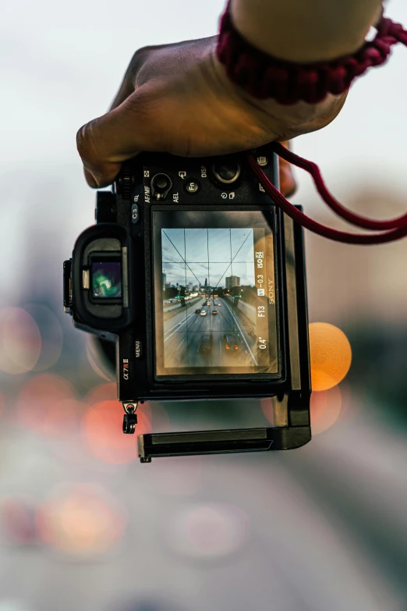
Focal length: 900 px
Compared to 9.9 centimetres, is the camera at pixel [197, 295] wider? -> yes
Looking at the picture, what's the actual width of the camera lcd screen at pixel [214, 294]? No need to be exact. Say it as you would aloud. -> seven centimetres
